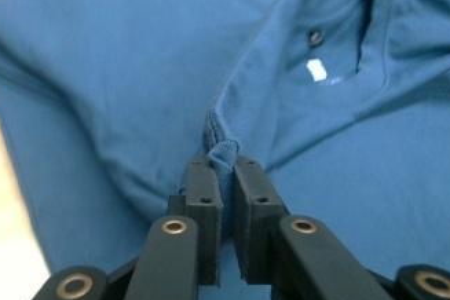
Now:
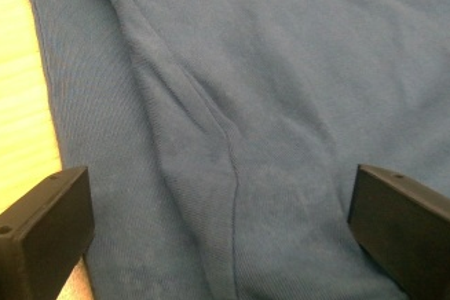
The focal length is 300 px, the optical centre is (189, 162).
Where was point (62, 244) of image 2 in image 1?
on the gripper
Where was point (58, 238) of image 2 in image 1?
on the gripper
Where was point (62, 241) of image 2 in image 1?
on the gripper
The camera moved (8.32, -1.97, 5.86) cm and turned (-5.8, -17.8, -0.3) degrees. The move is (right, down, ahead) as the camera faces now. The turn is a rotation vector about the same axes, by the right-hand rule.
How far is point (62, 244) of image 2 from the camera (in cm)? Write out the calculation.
In image 1: it moves with the camera, so can't triangulate
Estimated depth ≈ 7.3 cm
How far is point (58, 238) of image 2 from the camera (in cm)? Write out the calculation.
In image 1: it moves with the camera, so can't triangulate
Estimated depth ≈ 7.1 cm
